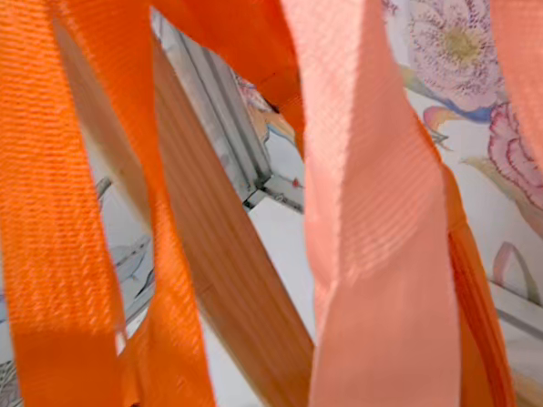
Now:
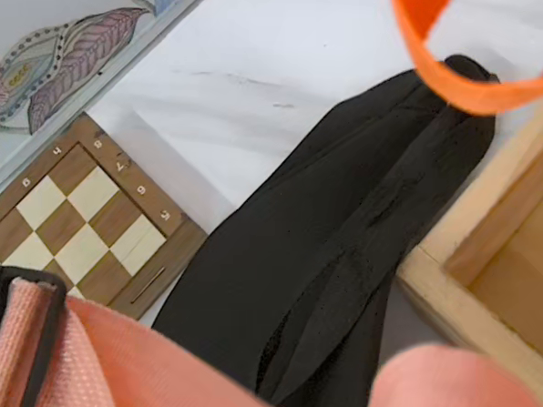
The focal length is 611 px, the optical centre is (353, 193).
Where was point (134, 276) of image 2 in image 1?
out of view
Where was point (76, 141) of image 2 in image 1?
out of view
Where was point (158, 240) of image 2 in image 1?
out of view
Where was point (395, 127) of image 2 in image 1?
out of view
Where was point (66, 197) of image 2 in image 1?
out of view
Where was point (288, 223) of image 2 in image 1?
out of view
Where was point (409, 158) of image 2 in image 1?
out of view
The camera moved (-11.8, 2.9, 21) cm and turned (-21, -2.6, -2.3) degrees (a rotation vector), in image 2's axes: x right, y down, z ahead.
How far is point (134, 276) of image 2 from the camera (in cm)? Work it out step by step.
Same point in image 1: out of view, so can't triangulate
Depth ~ 32.7 cm
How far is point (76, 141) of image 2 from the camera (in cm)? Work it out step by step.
Same point in image 1: out of view, so can't triangulate
Depth ~ 38.1 cm
